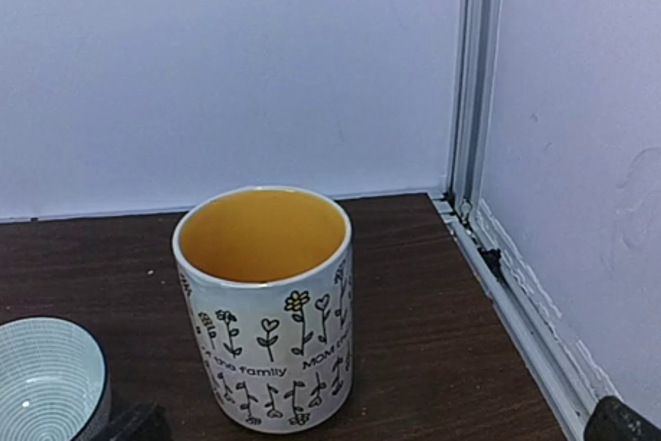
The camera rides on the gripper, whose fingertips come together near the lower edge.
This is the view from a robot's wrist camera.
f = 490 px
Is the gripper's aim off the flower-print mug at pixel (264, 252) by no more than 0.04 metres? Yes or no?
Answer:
no
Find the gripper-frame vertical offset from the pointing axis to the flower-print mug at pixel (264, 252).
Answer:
down: 0.065 metres
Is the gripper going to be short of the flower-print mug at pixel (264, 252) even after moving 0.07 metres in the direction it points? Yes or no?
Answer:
yes
